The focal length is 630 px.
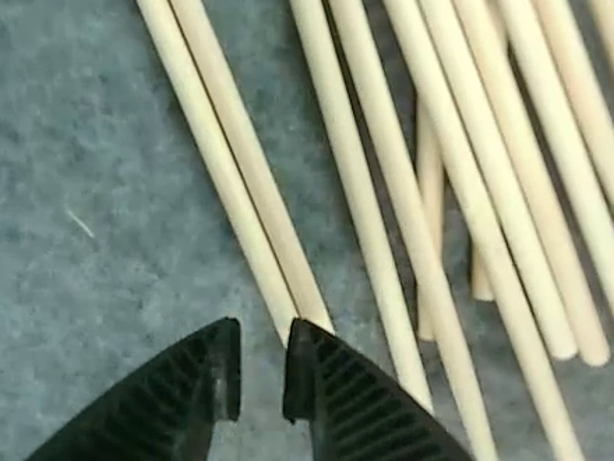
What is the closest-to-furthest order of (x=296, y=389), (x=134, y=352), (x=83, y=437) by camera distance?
(x=83, y=437)
(x=296, y=389)
(x=134, y=352)

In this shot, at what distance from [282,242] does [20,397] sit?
0.066 metres

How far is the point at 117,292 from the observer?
0.434 feet

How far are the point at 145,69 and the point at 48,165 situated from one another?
28 millimetres

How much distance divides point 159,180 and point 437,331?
65 millimetres

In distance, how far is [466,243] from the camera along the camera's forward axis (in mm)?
136

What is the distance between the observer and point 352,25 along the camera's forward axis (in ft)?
0.396

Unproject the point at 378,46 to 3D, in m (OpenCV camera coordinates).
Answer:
(0.014, -0.037, 0.127)

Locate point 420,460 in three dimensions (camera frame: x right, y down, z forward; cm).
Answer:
(1.6, 3.3, 9.1)

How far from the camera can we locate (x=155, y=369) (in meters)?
0.107

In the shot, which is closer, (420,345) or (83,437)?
(83,437)

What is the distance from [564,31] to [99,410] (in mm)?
108

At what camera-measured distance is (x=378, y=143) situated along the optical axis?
12.7 centimetres

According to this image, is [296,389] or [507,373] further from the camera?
[507,373]

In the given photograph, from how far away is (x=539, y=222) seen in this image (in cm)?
12.9

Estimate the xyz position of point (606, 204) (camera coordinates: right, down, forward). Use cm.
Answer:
(6.2, -0.5, 13.3)

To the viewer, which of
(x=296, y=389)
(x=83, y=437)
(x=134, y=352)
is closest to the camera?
(x=83, y=437)

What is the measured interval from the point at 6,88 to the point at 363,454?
9.7 centimetres

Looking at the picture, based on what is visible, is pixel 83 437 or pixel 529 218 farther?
pixel 529 218

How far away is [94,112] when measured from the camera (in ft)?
0.412

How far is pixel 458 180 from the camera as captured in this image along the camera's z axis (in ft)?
0.417

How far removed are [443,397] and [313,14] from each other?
0.086 meters

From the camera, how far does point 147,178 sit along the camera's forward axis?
0.421 feet
